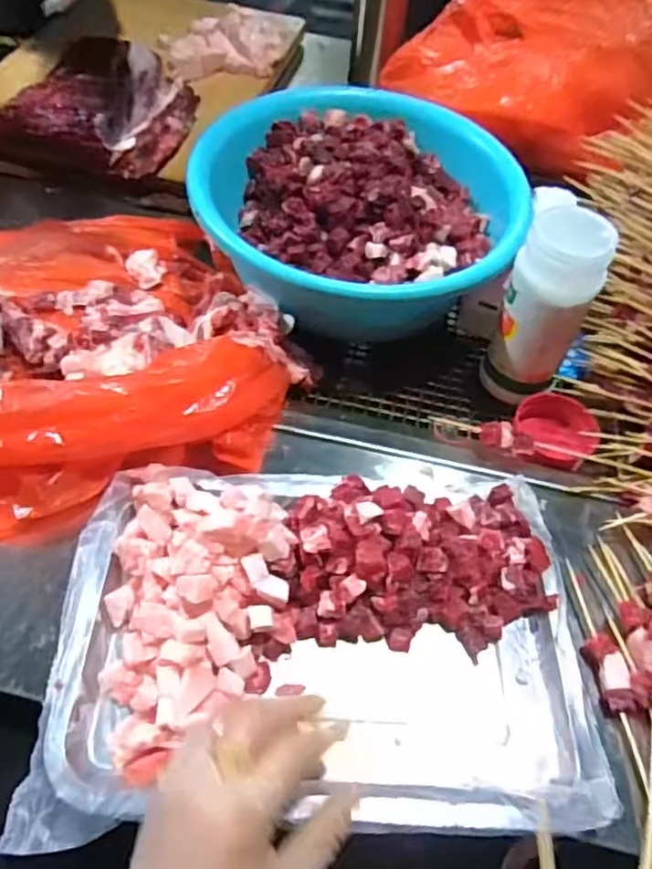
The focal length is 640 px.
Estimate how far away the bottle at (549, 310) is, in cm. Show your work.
Edge pixels: (584, 207), (508, 404)
Actual span ~ 16.6 cm
Span in pixels = sqrt((584 - 508)**2 + (404 - 207)**2) = 211 px
Depth = focal length * actual span / span in pixels = 640 * 16.6 / 211 = 50.4 cm
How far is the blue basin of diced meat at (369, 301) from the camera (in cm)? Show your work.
Edge pixels: (189, 204), (532, 204)
Actual span ~ 30.8 cm
Span in pixels = 532 - 189 = 343 px
Depth = focal length * actual span / span in pixels = 640 * 30.8 / 343 = 57.5 cm
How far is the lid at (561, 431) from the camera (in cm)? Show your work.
Edge pixels: (513, 431), (600, 431)
Actual span ~ 7.1 cm
Span in pixels = 600 - 513 = 87 px
Depth = focal length * actual span / span in pixels = 640 * 7.1 / 87 = 52.2 cm
